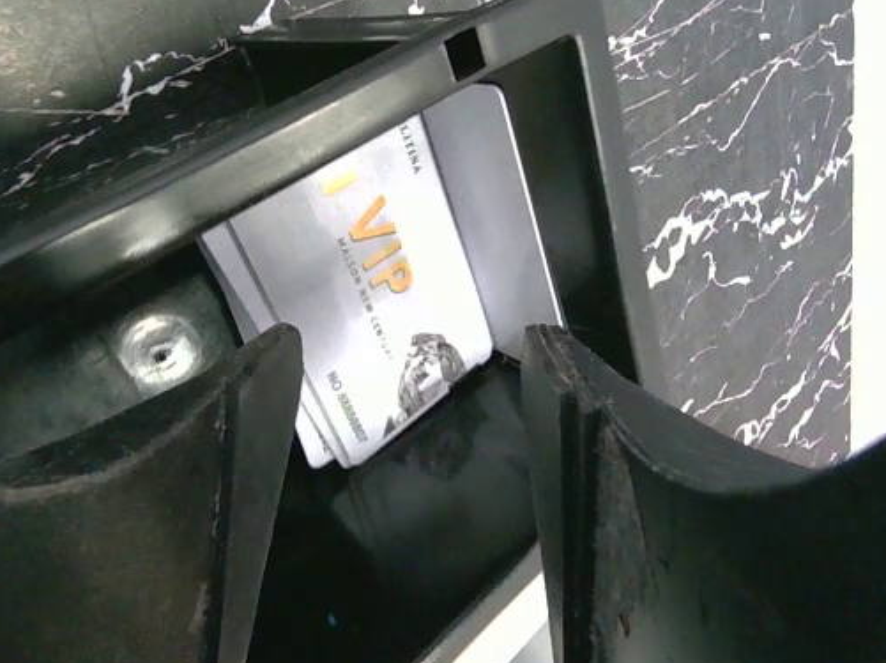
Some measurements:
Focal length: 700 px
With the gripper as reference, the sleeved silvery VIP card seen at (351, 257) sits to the left.
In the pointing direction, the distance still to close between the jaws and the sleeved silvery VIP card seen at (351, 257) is 3 cm.
